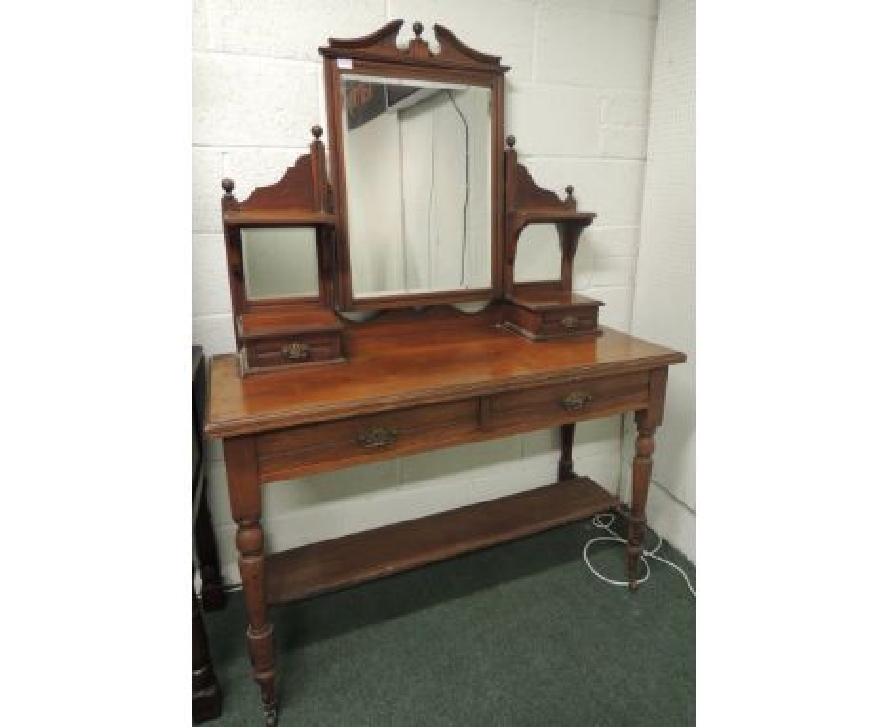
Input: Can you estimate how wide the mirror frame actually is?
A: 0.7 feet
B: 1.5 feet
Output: B
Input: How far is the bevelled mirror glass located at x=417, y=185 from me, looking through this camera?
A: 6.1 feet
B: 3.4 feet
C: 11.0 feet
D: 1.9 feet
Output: A
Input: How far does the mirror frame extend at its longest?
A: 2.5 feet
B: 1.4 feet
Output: A
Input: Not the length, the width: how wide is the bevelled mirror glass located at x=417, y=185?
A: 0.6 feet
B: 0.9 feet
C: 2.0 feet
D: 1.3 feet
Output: D
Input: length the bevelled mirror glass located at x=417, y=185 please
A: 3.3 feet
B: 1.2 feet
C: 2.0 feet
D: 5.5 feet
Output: C
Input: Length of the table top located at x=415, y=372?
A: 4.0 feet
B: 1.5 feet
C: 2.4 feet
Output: A
